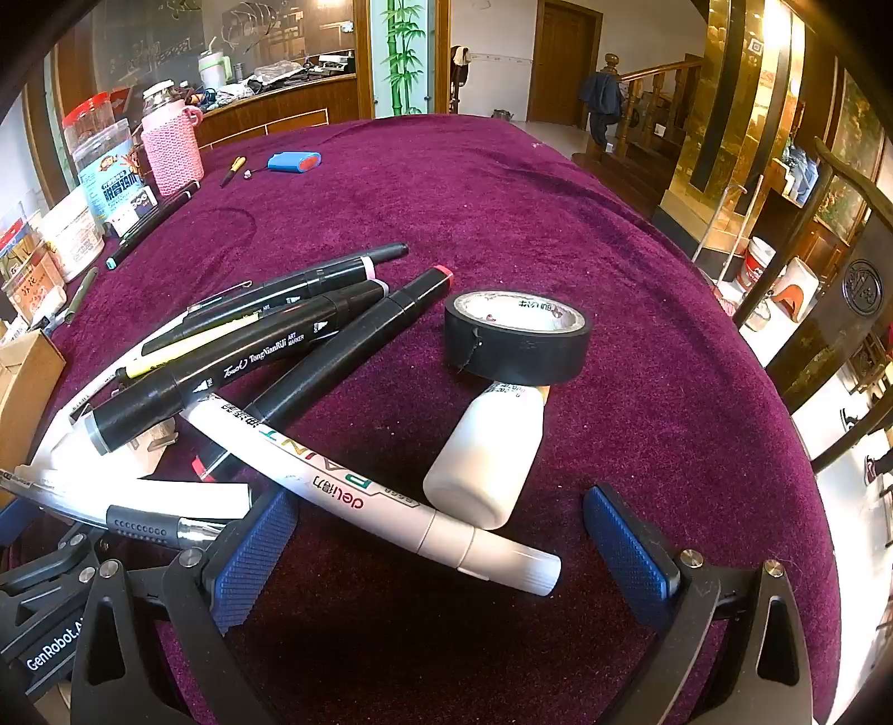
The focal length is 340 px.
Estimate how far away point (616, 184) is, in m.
2.08
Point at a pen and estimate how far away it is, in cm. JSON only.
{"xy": [187, 189], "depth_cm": 29.9}
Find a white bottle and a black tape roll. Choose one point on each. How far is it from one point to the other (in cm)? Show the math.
White bottle: pixel (475, 479), depth ≈ 8.8 cm
Black tape roll: pixel (519, 338), depth ≈ 10.5 cm
Difference in the image plane ≈ 4.2 cm
Depth difference = 10.5 − 8.8 = 1.7 cm
Straight-line distance = √(difference in the image plane² + depth difference²) = √(4.2² + 1.7²) = 4.5 cm
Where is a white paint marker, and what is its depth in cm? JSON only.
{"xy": [389, 515], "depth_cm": 8.9}
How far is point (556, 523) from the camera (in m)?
0.11
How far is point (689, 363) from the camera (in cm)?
14.8
